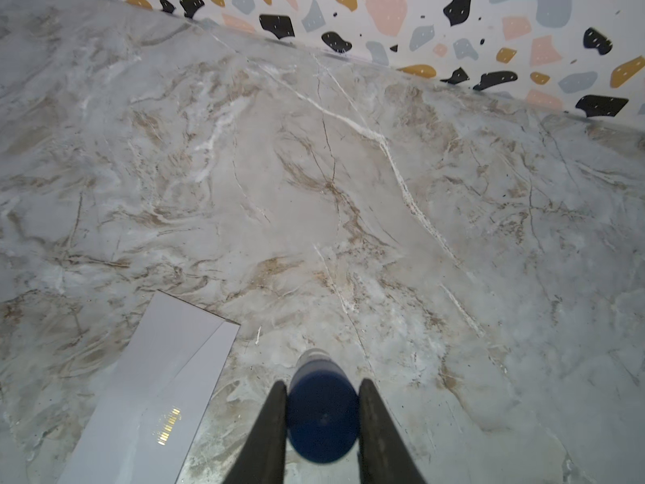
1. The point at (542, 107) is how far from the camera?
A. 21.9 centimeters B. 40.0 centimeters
B.
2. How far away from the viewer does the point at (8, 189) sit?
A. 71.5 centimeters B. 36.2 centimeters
B.
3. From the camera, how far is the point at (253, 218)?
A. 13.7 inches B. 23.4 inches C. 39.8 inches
A.
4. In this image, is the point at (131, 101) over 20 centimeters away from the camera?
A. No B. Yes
B.
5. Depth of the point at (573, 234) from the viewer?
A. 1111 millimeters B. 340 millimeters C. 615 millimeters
B.
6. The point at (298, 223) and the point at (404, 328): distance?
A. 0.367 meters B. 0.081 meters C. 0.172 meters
C.
